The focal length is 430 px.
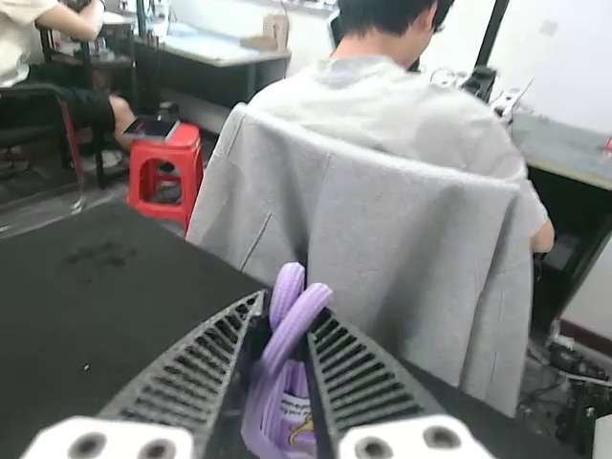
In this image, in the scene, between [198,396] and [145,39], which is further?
[145,39]

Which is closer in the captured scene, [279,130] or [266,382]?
[266,382]

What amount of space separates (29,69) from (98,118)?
325mm

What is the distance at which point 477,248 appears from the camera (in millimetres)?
622

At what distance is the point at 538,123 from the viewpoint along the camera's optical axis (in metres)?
1.881

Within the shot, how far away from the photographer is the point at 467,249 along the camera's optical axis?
628 millimetres

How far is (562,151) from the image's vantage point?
1.615m

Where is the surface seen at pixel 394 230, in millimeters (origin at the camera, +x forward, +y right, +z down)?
(622, 137, 9)

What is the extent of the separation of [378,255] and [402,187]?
11.2 cm

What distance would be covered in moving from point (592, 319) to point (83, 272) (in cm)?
200.7

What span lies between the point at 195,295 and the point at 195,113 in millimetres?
2404

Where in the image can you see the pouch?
[274,414]

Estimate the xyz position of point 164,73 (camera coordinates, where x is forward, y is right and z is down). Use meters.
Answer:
(2.754, -0.855, -0.965)

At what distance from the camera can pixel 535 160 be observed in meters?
1.515

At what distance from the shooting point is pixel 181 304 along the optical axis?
1.955ft

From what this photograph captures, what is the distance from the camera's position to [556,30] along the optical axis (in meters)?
1.815

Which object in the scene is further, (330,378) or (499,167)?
(499,167)

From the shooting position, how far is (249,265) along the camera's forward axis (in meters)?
0.754
